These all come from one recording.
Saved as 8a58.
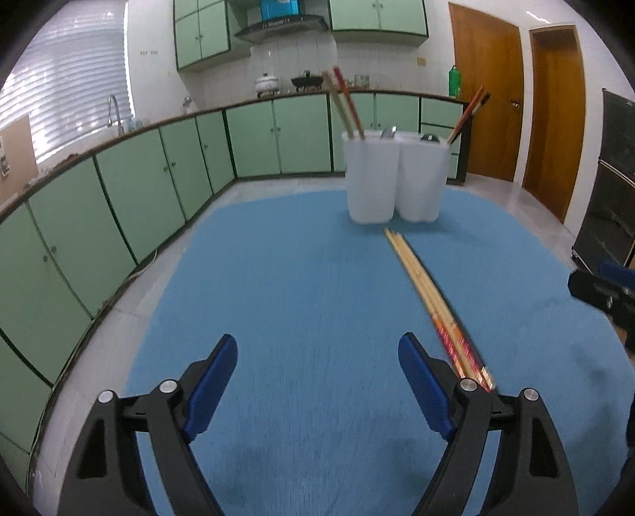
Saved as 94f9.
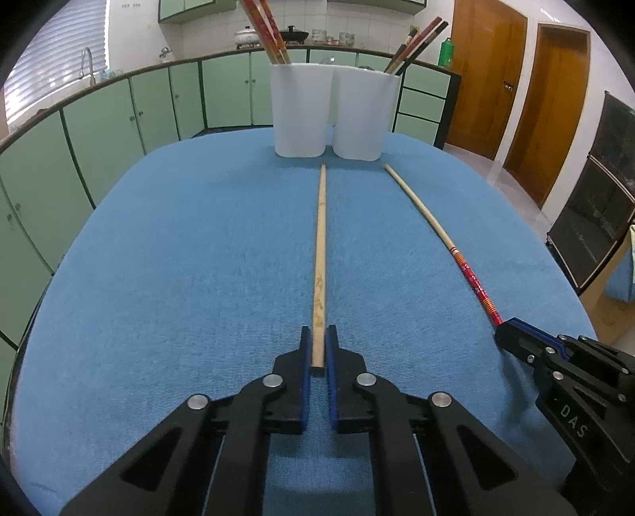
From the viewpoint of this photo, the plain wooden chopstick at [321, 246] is 172 mm away.
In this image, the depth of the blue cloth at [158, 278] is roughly 150 mm.
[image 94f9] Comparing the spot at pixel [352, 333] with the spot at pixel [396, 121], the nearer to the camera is the spot at pixel [352, 333].
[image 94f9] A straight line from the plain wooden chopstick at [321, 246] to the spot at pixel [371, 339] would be 74 mm long.
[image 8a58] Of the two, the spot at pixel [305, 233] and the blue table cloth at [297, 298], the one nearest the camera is the blue table cloth at [297, 298].
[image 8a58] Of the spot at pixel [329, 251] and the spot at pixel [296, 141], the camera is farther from the spot at pixel [296, 141].
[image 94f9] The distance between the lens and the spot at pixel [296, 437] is 96 mm.
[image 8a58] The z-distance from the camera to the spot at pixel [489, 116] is 1658 mm.
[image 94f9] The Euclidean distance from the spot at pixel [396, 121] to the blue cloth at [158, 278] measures 2010 mm.
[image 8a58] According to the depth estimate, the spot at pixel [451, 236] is 299 mm from the camera.
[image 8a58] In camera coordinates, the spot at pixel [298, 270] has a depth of 265 mm.
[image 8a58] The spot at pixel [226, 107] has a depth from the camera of 1661 mm.
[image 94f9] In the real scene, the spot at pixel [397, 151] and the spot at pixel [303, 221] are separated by 236 mm, point to point.
